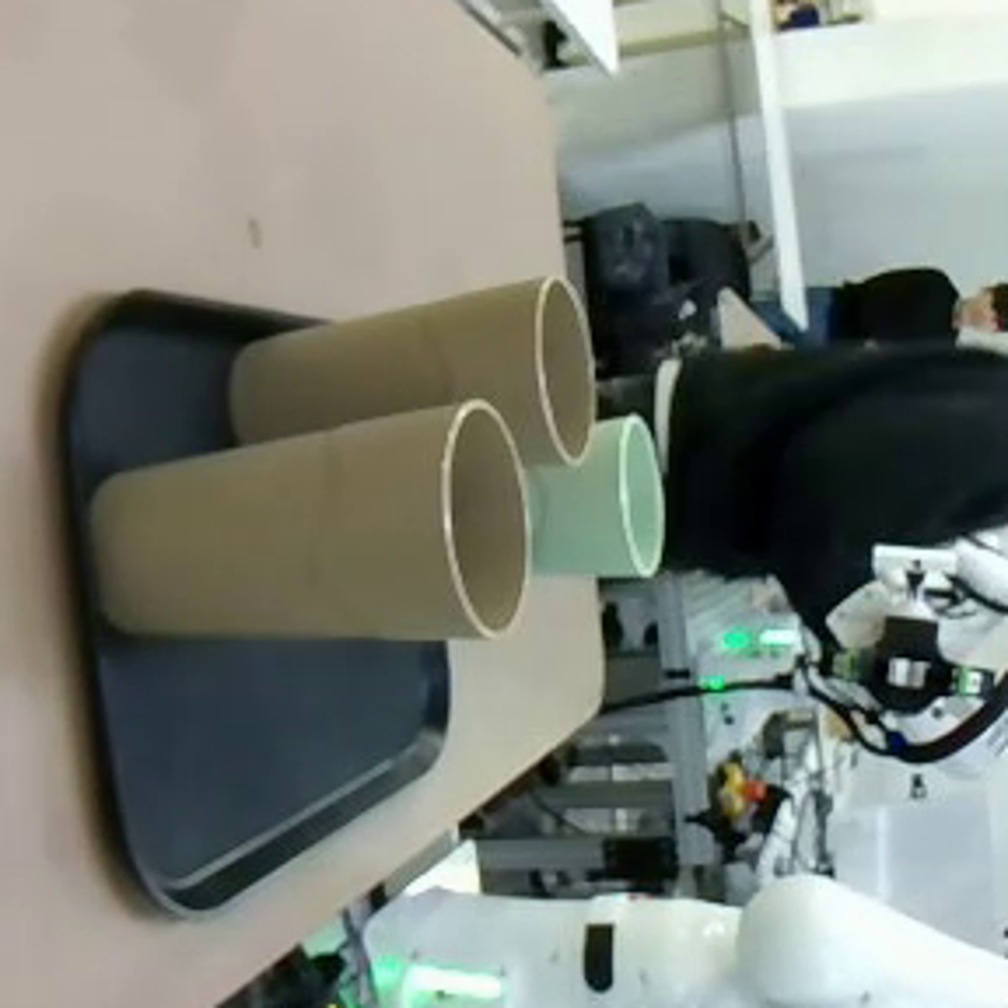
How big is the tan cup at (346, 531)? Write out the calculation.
Physical size: about 16.8 cm
Opposite edges: (97, 554), (526, 515)
Size in the image = sqrt((526 - 97)^2 + (554 - 515)^2) = 431 px
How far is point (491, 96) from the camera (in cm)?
100.3
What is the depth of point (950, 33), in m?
3.853
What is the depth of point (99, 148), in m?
0.490
